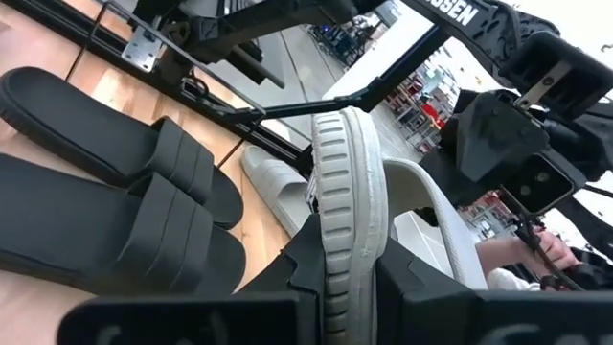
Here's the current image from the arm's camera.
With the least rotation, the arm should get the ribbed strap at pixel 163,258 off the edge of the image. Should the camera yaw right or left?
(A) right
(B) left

(A)

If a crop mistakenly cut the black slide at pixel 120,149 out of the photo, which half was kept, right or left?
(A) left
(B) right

(B)

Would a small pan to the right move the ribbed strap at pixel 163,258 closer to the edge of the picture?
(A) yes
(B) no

(A)

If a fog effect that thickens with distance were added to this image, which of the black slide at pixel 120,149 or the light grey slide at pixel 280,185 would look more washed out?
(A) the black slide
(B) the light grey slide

(B)

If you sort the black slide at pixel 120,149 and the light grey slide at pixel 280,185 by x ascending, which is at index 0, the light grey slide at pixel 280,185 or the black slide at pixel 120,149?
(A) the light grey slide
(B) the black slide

(B)

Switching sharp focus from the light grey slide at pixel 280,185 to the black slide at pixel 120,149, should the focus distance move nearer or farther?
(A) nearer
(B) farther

(A)

